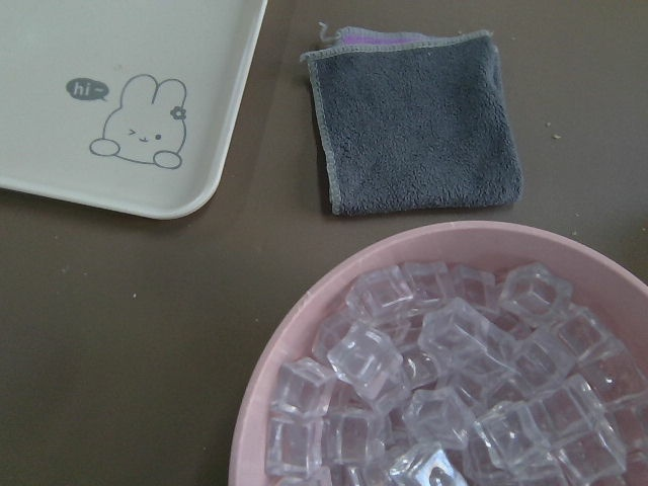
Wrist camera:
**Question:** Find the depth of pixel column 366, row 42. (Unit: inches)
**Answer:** 12.5 inches

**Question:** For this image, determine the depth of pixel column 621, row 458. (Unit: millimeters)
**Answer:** 209 millimeters

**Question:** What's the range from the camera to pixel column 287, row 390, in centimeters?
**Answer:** 20.8 centimeters

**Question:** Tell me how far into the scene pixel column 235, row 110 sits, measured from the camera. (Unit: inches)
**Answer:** 11.9 inches

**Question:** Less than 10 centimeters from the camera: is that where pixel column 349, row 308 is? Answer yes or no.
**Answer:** no

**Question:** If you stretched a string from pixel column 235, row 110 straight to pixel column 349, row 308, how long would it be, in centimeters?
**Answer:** 15.8 centimeters

